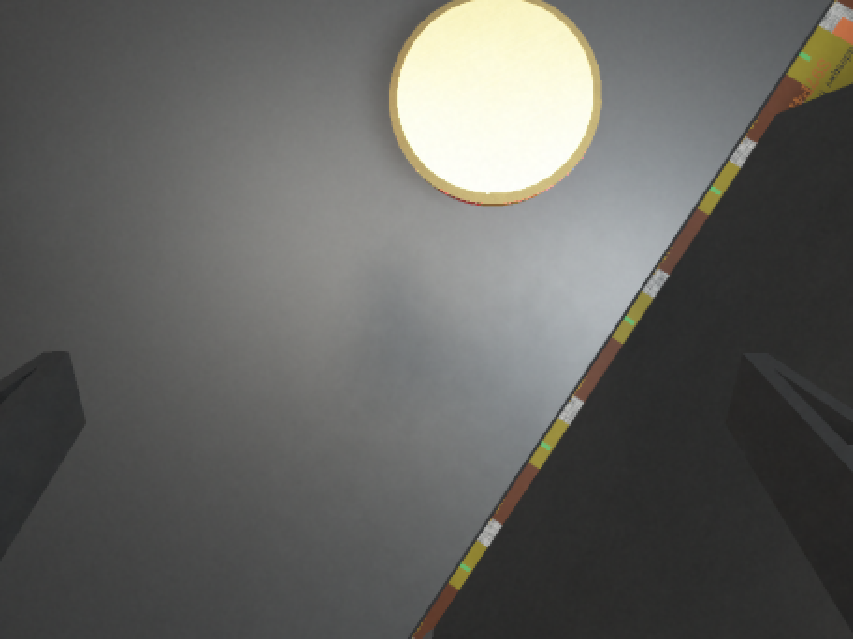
To reach the can, the hand has to go right.
Moving straight along its axis, the tool tip reaches the level of the can after 17.5 centimetres.
The up/down offset of the can from the tool axis, in the end effector's frame, is 1.3 centimetres up.
